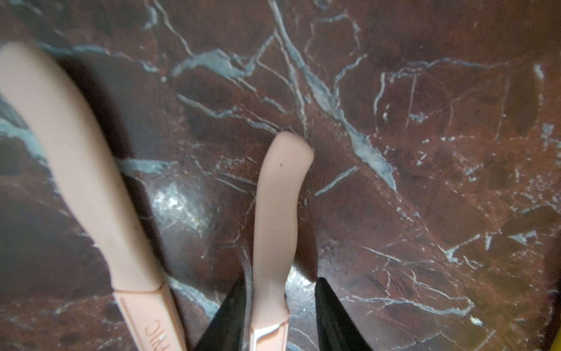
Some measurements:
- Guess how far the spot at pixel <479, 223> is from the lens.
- Approximately 10.4 centimeters.
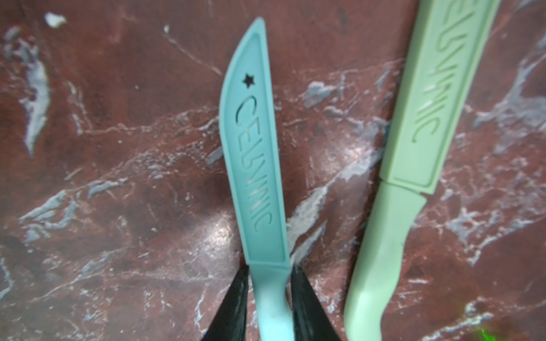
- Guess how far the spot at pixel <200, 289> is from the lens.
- Approximately 10.0 centimeters.
